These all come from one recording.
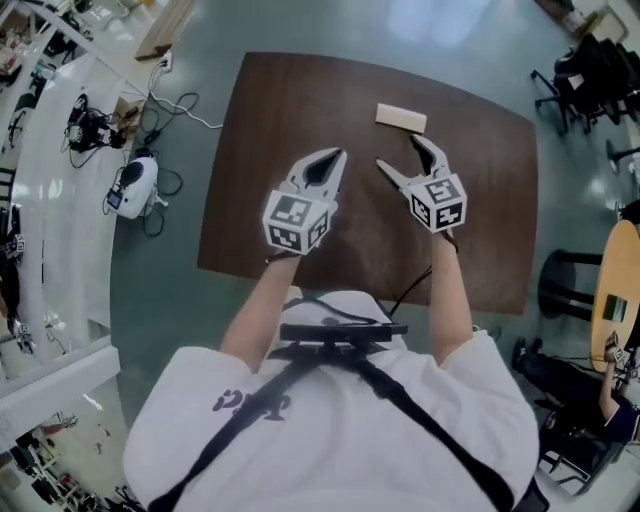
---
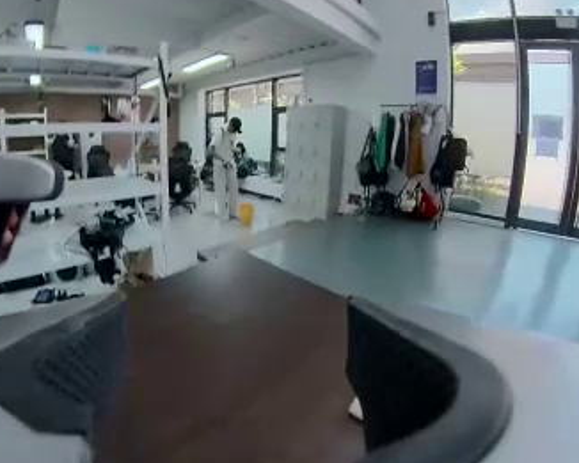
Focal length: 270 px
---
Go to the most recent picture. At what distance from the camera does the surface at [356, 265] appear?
8.9 feet
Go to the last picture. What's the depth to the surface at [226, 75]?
17.5 feet
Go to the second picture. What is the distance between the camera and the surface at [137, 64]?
4.5 feet
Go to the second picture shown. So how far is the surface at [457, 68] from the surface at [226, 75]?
15.4 feet
